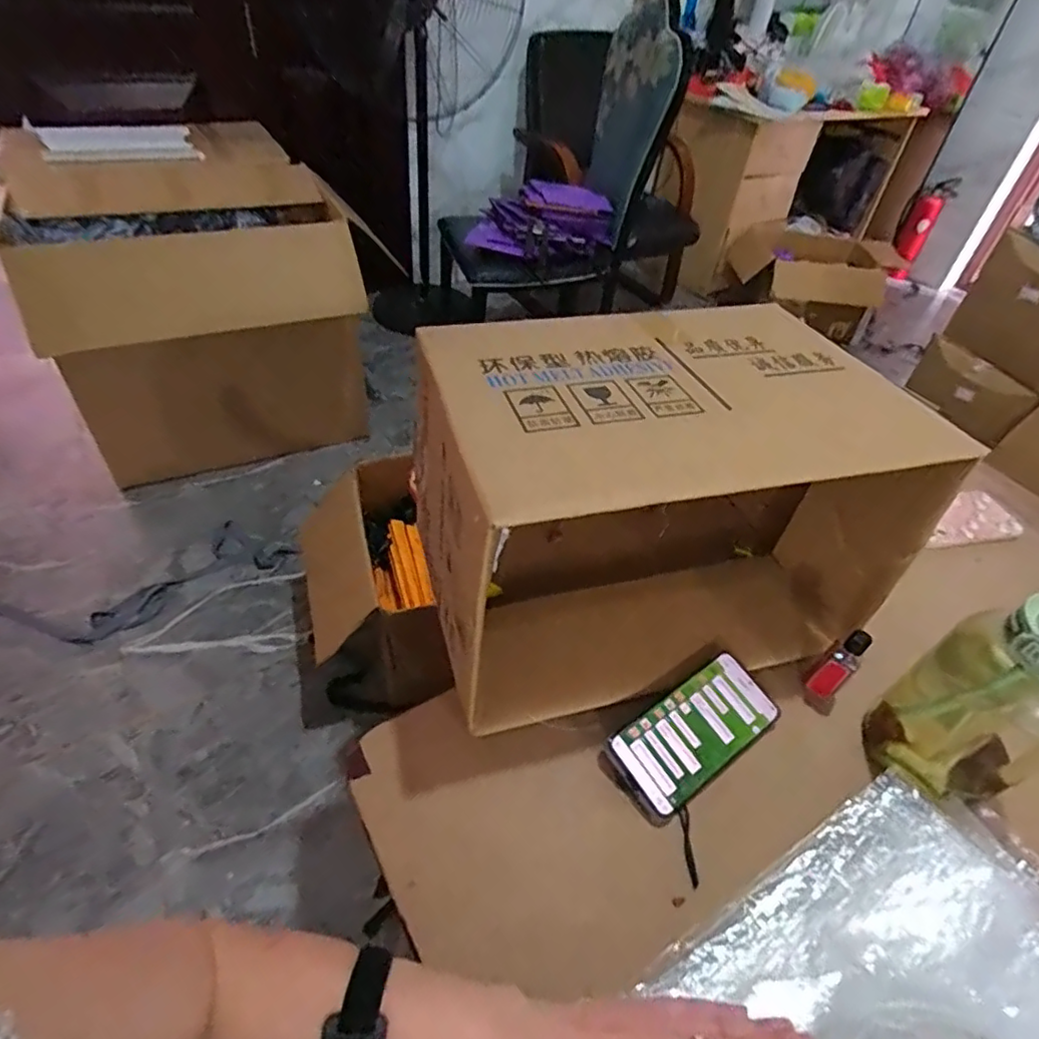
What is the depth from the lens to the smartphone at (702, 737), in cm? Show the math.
Edge pixels: (628, 790), (755, 681)
True size across the view ≈ 14.8 cm
Apparent size = sqrt((755 - 628)^2 + (790 - 681)^2) = 167 px
Focal length ≈ 610 px
Distance = focal length * true size / apparent size = 610 * 14.8 / 167 = 54.1 cm
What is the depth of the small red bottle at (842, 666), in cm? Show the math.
Edge pixels: (866, 631), (810, 697)
True size across the view ≈ 8.0 cm
Apparent size = sqrt((866 - 810)^2 + (697 - 631)^2) = 87 px
Distance = focal length * true size / apparent size = 610 * 8.0 / 87 = 56.1 cm
